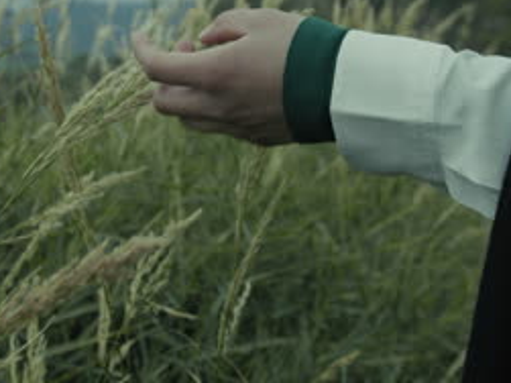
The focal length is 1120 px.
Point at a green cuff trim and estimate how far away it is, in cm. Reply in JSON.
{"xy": [312, 80], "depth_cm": 79.8}
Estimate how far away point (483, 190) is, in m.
0.762
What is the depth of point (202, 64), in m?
0.809
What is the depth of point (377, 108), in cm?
78.2
